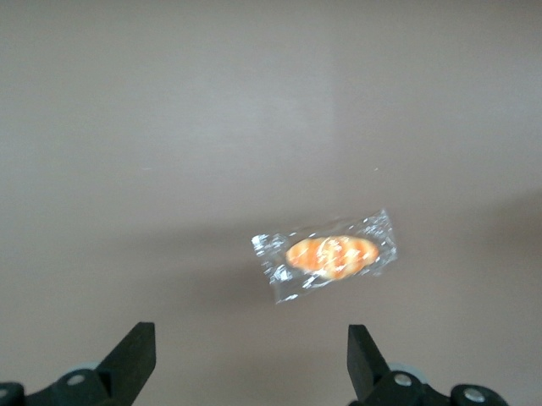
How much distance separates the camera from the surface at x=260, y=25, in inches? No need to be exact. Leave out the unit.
18
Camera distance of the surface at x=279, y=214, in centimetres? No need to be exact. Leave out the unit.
49
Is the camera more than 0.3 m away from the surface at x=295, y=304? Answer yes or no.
Yes.
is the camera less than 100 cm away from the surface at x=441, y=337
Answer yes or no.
Yes.
